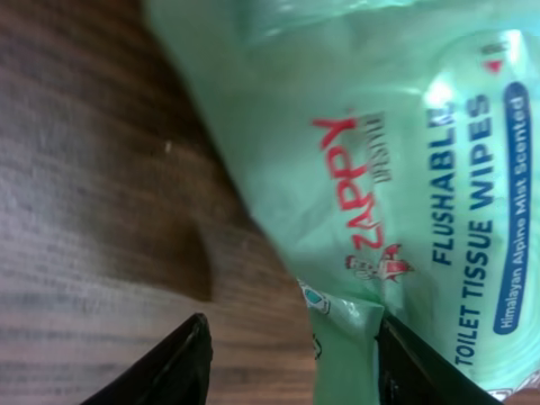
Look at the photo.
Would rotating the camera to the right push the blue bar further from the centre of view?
No
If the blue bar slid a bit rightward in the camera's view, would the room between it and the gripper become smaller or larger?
Larger
